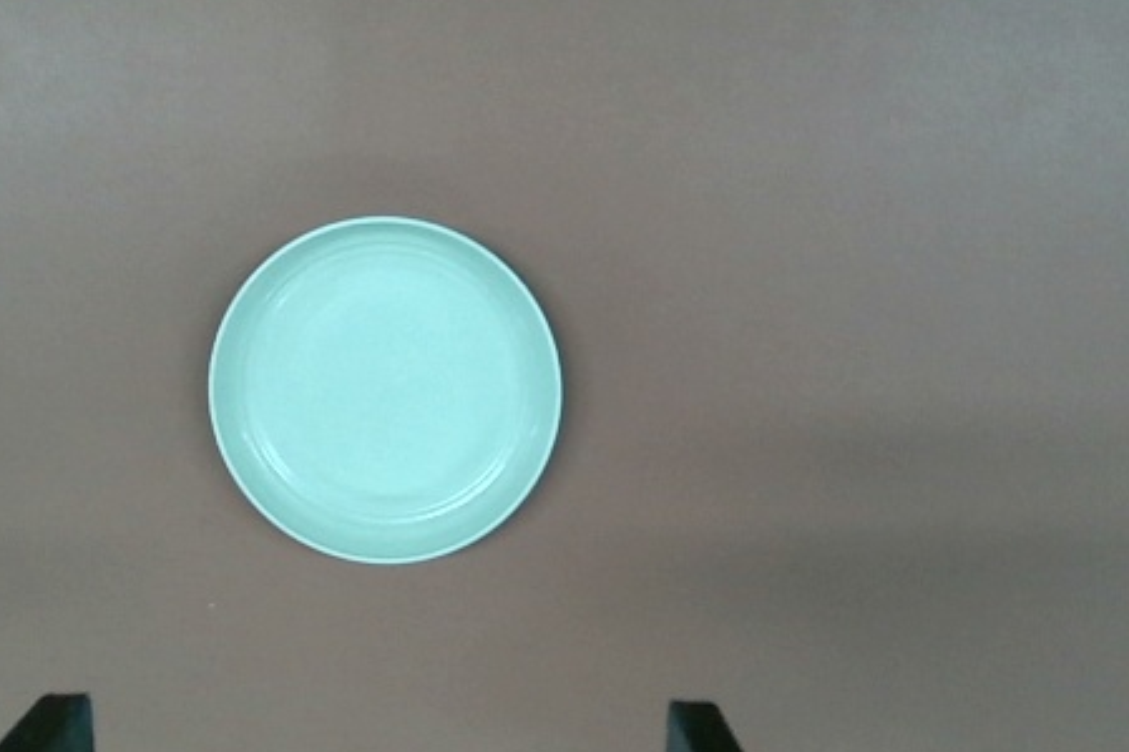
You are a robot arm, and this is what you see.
the blue plate located at <383, 378> depth	56.8 centimeters
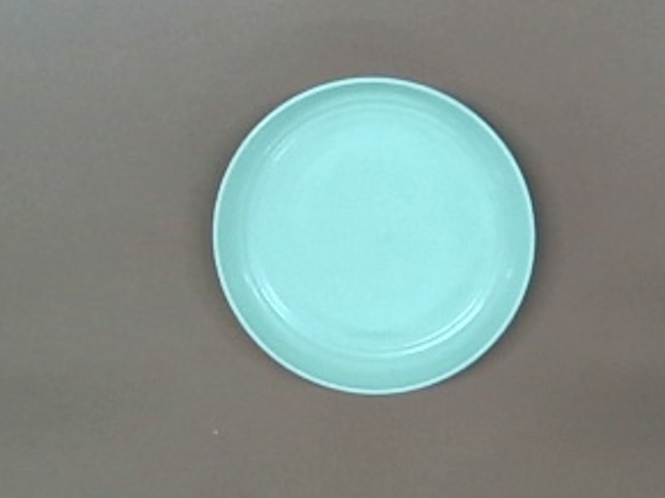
the green plate depth	56.8 centimeters
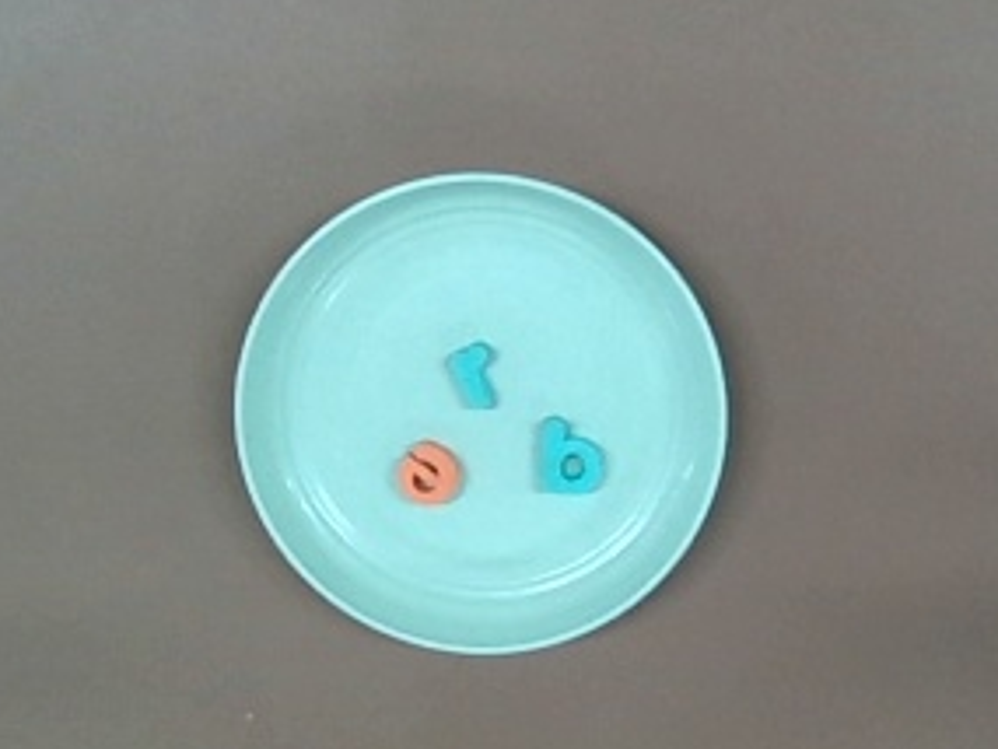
the blue plate depth	56.6 centimeters
